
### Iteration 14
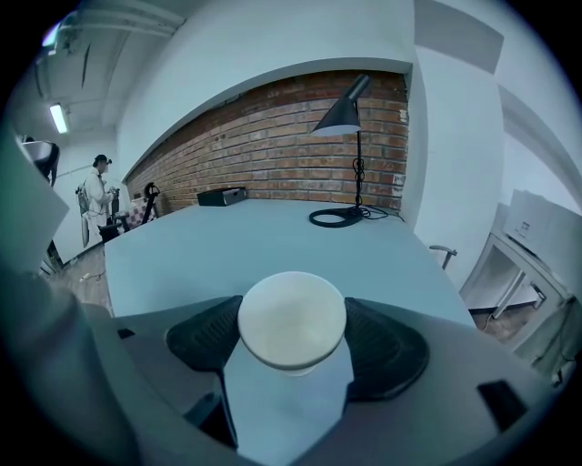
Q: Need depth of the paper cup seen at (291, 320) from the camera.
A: 7.6 cm

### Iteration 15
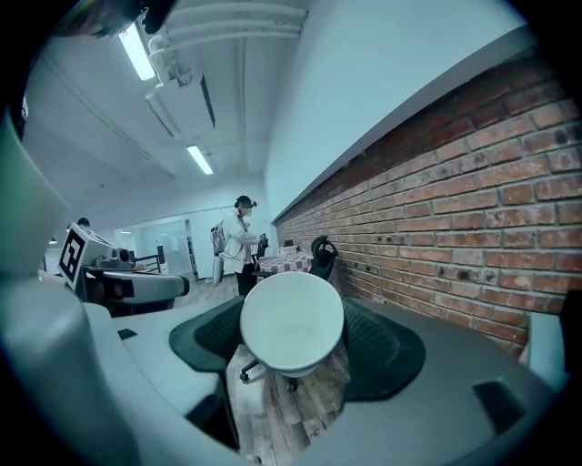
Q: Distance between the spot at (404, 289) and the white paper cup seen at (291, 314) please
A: 70.9 cm
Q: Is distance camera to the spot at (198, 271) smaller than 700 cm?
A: Yes

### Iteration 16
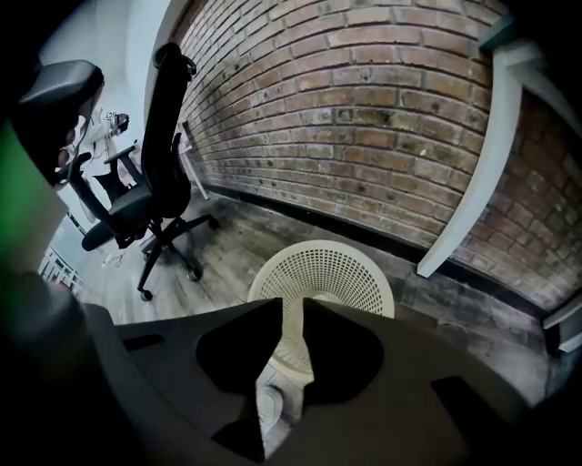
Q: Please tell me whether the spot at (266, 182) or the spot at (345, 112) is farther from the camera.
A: The spot at (266, 182)
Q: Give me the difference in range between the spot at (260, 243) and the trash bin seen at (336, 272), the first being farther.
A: 36.5 cm
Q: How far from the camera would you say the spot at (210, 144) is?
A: 80.3 cm
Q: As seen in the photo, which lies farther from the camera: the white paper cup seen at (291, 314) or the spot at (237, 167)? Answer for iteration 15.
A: The spot at (237, 167)
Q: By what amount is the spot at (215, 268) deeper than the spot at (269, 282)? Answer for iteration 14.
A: 16.1 cm
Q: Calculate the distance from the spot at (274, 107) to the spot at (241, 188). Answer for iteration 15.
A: 273.9 cm
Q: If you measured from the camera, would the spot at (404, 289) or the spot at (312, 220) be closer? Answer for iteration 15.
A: The spot at (404, 289)
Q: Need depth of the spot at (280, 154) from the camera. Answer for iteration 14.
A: 69.3 cm
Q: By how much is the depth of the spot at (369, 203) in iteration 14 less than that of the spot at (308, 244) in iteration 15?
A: 102.3 cm
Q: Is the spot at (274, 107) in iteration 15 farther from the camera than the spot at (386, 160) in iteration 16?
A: Yes
